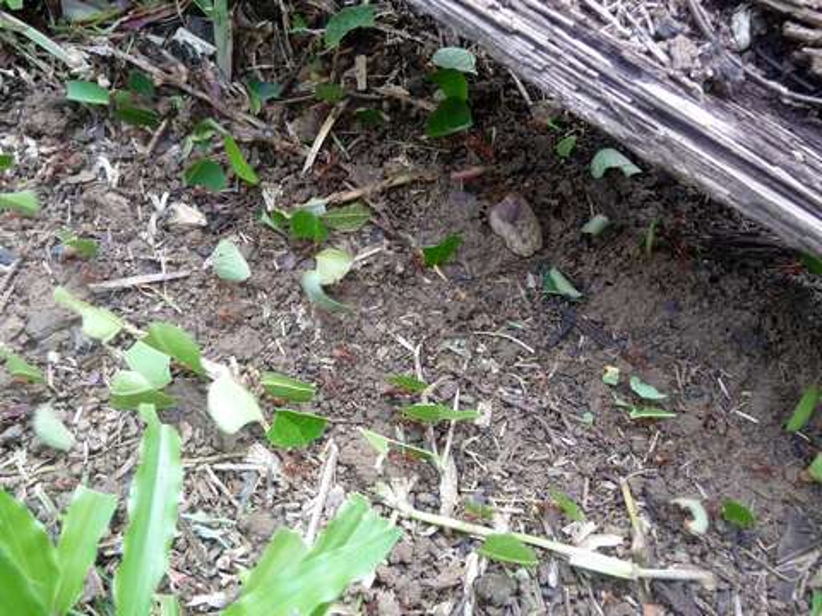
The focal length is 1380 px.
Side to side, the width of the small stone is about 1.1 centimeters.
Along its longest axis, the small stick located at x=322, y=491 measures 2.5 centimeters.
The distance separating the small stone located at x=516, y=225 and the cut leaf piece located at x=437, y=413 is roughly 6.3 centimeters.
